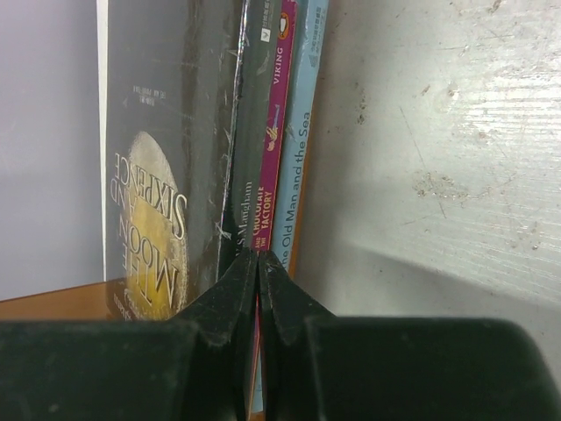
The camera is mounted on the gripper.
depth reading for pixel (216, 77)	0.135 m
straight-line distance pixel (365, 114) to pixel (367, 89)	0.011 m
pixel (365, 114) camera depth	0.171 m
closer: pixel (140, 261) or pixel (480, 245)	Pixel (480, 245)
farther from camera (pixel (88, 194) vs pixel (516, 44))	Pixel (88, 194)
